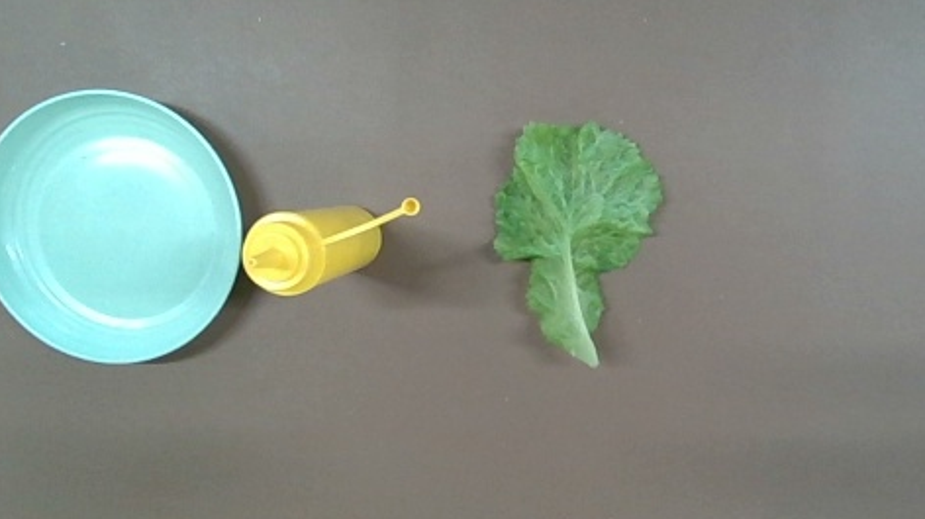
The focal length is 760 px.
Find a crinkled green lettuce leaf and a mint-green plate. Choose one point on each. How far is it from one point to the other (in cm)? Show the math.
Crinkled green lettuce leaf: at (575, 210), depth ≈ 53.5 cm
Mint-green plate: at (104, 226), depth ≈ 56.3 cm
Gap across the image ≈ 35.0 cm
Depth gap = 56.3 - 53.5 = 2.8 cm
Total distance = √(gap across the image² + depth gap²) = √(35.0² + 2.8²) = 35.1 cm
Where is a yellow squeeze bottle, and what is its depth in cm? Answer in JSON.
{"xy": [310, 251], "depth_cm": 41.6}
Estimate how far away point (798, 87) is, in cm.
54.0
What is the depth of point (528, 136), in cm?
53.2
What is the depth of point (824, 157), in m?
0.55
